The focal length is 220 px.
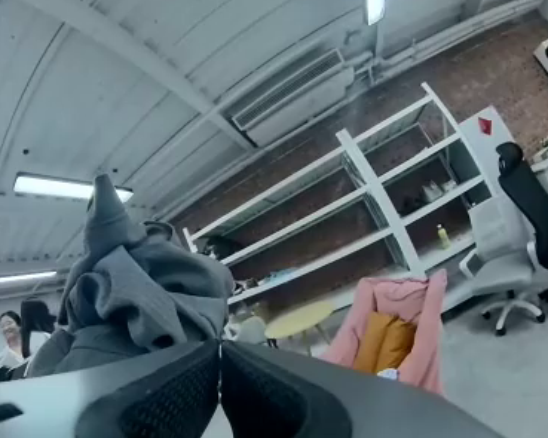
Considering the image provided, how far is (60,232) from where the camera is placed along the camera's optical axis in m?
2.585

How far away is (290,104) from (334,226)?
1534 mm

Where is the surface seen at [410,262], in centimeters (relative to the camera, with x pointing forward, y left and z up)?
(195.0, -125.1, -36.6)

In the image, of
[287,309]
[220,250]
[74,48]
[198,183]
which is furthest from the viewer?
[198,183]

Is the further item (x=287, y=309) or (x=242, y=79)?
(x=287, y=309)

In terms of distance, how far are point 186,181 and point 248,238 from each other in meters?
1.415

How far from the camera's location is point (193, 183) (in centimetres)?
342.4

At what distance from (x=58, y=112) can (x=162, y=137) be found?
114.2 cm

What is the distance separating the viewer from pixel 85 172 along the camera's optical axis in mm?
2003

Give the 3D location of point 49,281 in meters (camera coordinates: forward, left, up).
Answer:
(3.589, 5.298, -1.452)

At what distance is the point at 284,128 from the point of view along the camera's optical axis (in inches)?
111.72

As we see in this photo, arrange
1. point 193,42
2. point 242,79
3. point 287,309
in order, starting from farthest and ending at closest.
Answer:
point 287,309
point 242,79
point 193,42

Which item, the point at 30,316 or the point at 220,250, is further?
the point at 220,250

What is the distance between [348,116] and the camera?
2.885 meters

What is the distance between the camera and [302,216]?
296.6 cm

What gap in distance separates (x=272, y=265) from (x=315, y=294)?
2.258 ft

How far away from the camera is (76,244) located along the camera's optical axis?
3164mm

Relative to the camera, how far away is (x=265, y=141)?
2937 millimetres

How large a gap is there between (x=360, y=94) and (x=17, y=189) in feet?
13.172

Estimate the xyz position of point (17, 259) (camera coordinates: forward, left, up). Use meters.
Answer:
(2.339, 4.483, -0.641)

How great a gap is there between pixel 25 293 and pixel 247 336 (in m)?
5.406

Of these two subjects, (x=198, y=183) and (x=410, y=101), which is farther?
(x=198, y=183)

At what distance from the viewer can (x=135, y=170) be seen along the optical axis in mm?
2493
